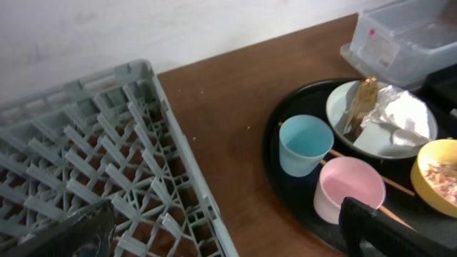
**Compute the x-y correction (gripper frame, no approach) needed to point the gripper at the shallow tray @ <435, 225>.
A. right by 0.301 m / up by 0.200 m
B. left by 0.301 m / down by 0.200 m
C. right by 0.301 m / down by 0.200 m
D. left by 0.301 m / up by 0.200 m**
C.

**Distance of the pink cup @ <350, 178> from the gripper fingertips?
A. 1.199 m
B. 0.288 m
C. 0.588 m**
B.

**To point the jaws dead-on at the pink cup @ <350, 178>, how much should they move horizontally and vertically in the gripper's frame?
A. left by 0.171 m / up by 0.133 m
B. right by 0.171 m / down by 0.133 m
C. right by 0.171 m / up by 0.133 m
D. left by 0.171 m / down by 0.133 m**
B.

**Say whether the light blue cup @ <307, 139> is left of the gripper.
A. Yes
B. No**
B.

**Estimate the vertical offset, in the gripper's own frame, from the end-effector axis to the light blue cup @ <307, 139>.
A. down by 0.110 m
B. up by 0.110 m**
A.

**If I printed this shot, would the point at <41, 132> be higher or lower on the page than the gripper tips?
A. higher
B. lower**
A.

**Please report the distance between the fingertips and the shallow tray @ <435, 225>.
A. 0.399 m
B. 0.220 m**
A.

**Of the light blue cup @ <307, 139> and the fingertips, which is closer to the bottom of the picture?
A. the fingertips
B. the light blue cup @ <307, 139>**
A.

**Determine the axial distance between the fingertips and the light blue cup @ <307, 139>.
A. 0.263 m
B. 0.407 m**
A.

